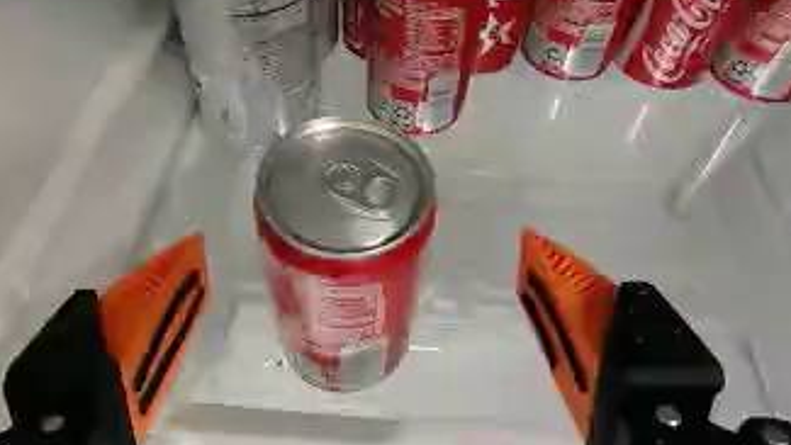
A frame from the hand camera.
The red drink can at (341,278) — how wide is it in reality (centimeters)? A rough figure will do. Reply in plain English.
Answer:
Side to side, the width of the red drink can at (341,278) is about 5 cm.
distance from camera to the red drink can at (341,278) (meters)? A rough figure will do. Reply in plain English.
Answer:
The camera is separated from the red drink can at (341,278) by 0.17 m.
